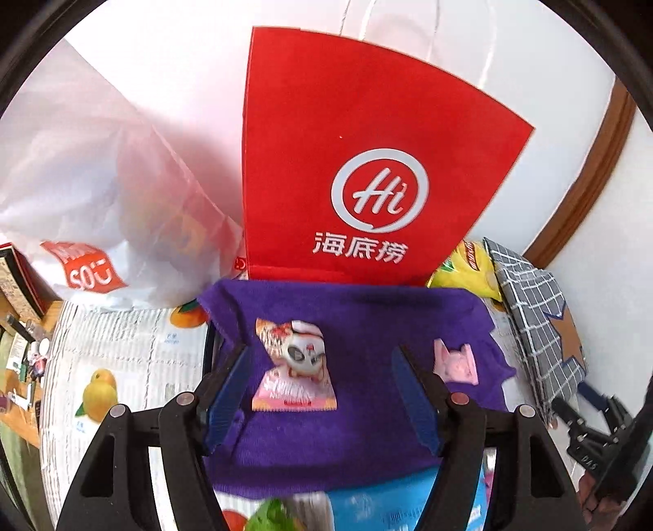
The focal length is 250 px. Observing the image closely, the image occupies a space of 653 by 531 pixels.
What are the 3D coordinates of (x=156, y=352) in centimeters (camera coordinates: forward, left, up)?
(22.0, 17.9, -7.4)

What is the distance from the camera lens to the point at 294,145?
0.505 feet

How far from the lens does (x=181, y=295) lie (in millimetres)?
234

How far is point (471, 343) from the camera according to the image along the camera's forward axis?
27.8 centimetres

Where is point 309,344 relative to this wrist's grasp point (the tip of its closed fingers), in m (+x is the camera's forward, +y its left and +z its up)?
(0.069, 0.010, -0.014)

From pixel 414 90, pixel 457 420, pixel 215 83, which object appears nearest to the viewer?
pixel 457 420

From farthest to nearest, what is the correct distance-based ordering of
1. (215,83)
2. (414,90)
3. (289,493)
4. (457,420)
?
(215,83)
(289,493)
(414,90)
(457,420)

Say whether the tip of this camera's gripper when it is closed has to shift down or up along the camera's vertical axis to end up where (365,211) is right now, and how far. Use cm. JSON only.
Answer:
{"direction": "up", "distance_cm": 9.7}

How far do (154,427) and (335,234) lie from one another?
0.204 metres

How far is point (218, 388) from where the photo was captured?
79mm

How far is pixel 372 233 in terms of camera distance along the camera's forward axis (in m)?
0.228

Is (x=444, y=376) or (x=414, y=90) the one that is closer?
(x=414, y=90)

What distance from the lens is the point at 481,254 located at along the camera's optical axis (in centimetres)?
36.9

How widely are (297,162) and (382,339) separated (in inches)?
8.31

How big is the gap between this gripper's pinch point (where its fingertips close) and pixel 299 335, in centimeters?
7.6

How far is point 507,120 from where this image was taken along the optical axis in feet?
0.404

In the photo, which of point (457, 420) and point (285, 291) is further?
point (285, 291)

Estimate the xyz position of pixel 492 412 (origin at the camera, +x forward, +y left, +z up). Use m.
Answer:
(0.066, -0.062, -0.047)

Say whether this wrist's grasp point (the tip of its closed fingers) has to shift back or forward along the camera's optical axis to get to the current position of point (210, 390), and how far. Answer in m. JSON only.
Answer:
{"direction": "back", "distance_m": 0.054}

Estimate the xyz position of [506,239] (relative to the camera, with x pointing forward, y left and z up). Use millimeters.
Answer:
(443, -412, 100)

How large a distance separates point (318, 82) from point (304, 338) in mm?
189

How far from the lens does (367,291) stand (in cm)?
28.6

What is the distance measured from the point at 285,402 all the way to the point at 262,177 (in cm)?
19.1

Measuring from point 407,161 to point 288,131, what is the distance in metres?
0.091

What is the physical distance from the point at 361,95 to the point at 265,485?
0.947 feet

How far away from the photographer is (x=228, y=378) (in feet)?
0.281

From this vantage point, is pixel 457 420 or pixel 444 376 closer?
pixel 457 420
